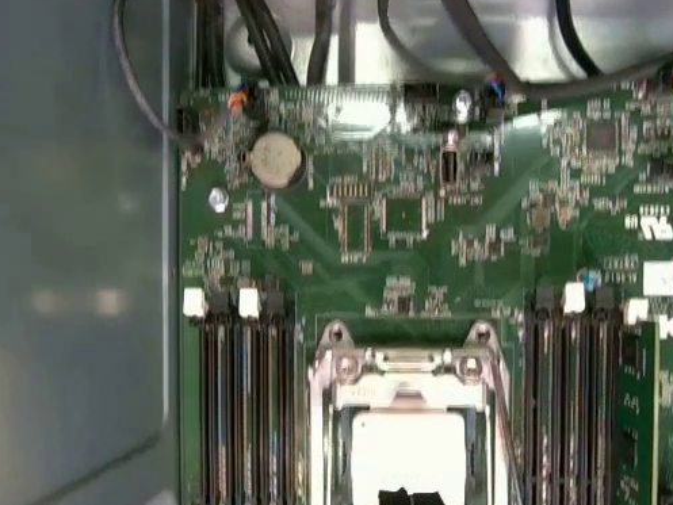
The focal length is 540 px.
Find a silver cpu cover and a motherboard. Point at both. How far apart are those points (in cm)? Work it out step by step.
Silver cpu cover: at (400, 416), depth ≈ 19.8 cm
Motherboard: at (517, 308), depth ≈ 20.2 cm
Gap in the image plane ≈ 6.0 cm
Depth gap = 20.2 - 19.8 = 0.4 cm
Straight-line distance = sqrt(gap in the image plane^2 + depth gap^2) = sqrt(6.0^2 + 0.4^2) = 6.0 cm
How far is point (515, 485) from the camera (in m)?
0.203
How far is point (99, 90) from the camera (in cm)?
16.2
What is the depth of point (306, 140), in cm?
20.7
